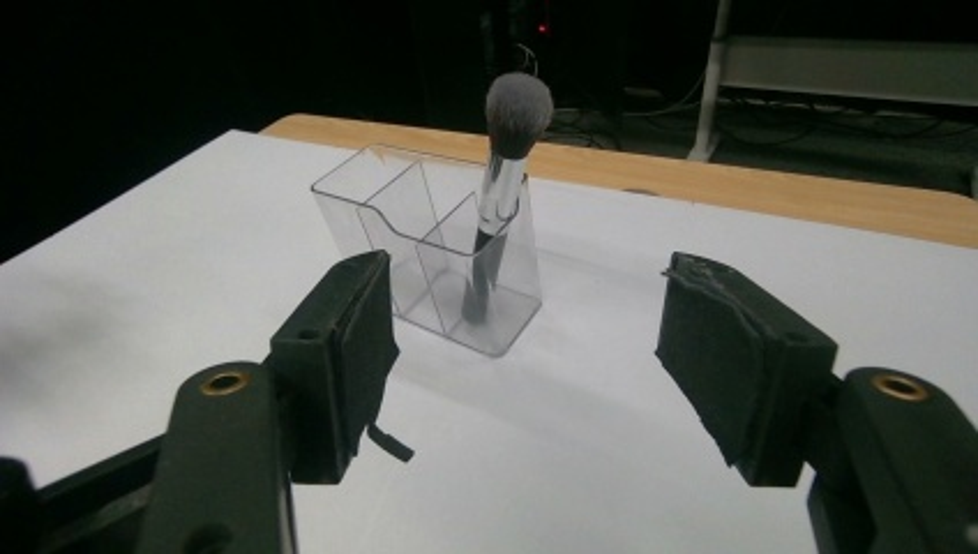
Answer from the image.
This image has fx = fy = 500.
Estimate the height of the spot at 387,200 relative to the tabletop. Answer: 87 millimetres
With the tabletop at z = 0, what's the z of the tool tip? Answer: 168 millimetres
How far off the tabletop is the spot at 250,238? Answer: 0 millimetres
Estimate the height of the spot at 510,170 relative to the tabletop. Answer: 120 millimetres
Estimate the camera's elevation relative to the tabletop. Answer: 249 millimetres
